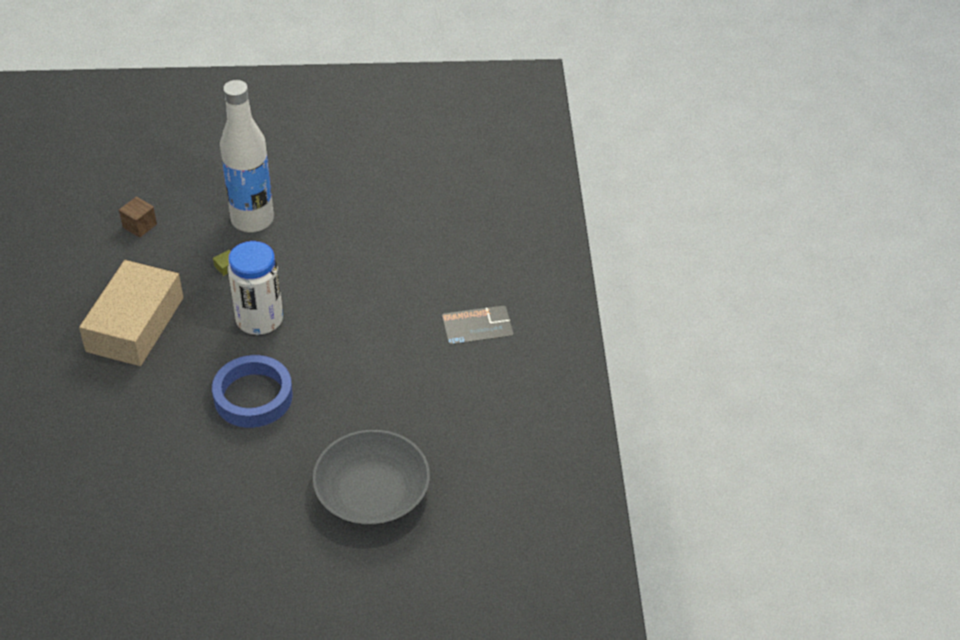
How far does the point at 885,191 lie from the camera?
3424 mm

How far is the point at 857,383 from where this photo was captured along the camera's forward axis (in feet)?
9.975

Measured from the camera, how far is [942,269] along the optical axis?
326.0 cm

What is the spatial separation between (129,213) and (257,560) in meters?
0.587

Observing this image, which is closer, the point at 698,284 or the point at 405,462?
the point at 405,462

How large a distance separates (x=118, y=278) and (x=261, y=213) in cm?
22.5

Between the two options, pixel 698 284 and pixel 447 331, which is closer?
pixel 447 331

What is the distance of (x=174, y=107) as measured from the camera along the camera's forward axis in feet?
7.557

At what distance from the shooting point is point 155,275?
6.557ft

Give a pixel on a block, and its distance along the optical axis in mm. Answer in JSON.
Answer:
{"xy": [137, 217], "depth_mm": 2092}

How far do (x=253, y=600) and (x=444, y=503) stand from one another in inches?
9.97

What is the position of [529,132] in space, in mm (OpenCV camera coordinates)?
(74, -280, 2277)

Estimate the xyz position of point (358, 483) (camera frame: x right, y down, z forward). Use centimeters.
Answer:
(-14.6, 19.6, 183.0)

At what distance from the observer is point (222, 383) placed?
1912 millimetres

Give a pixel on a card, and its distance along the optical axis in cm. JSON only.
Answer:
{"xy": [477, 324], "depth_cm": 201.2}

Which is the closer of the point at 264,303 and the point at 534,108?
the point at 264,303

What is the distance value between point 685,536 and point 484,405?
984 mm

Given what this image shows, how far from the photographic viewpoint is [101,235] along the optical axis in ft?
6.940

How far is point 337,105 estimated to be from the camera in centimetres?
231.2
